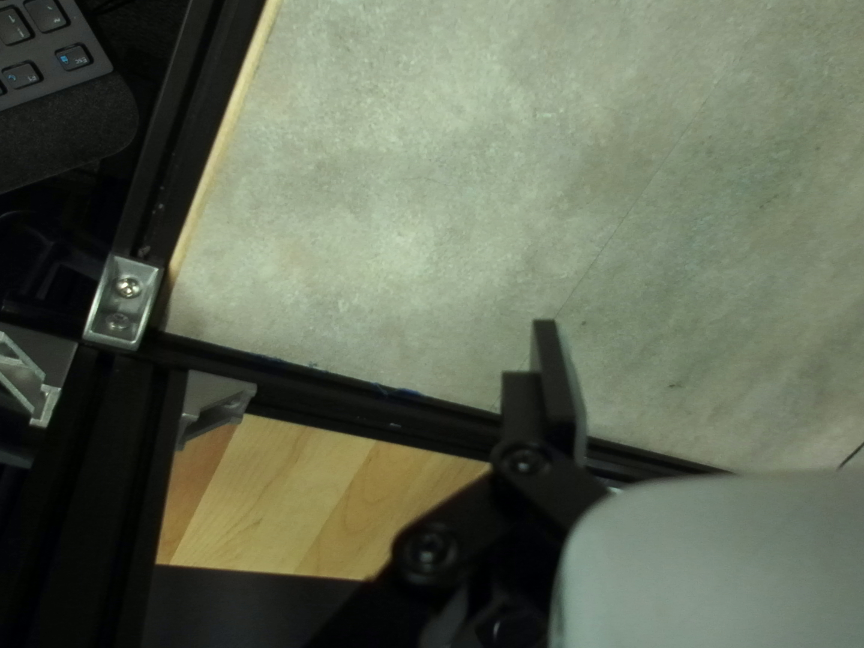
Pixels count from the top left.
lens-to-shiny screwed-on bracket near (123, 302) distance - 249 millimeters
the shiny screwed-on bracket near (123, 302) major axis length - 34 millimeters
